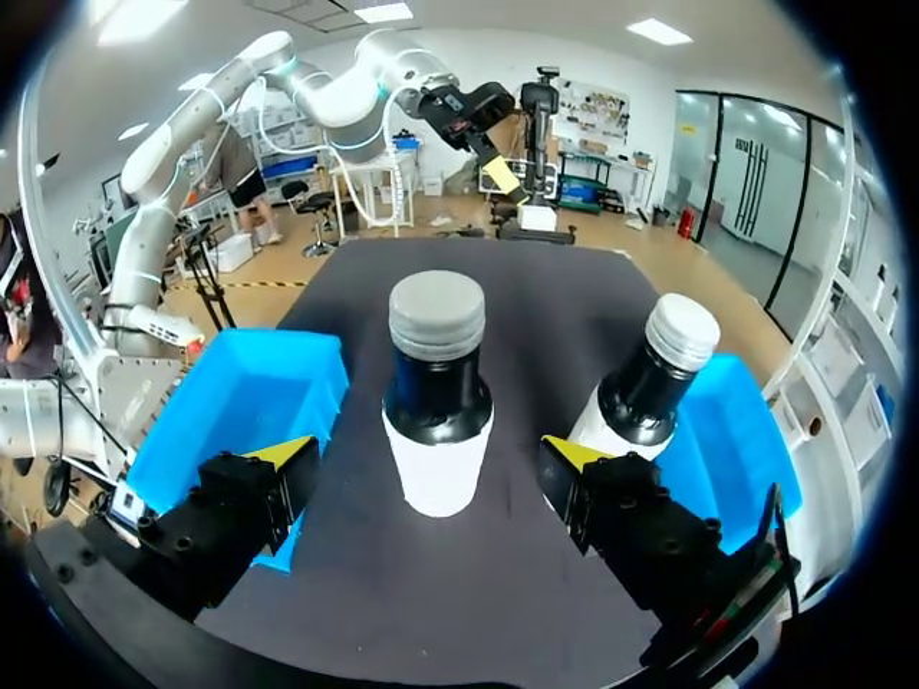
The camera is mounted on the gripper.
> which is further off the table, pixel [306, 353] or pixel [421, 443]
The one that's higher is pixel [421, 443].
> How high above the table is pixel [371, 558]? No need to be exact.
Pixel [371, 558] is 0cm above the table.
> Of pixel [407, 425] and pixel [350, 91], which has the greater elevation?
Of pixel [407, 425] and pixel [350, 91], pixel [350, 91] is higher.
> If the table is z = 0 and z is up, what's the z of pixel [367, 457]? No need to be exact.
Pixel [367, 457] is 0cm above the table.
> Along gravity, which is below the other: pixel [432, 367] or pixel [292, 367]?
The one that's lower is pixel [292, 367].
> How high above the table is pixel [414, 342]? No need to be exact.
Measured up from the table, pixel [414, 342] is at 18cm.
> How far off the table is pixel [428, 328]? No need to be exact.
Measured up from the table, pixel [428, 328] is at 19cm.
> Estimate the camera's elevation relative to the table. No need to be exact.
The lens's height over the table is 26cm.
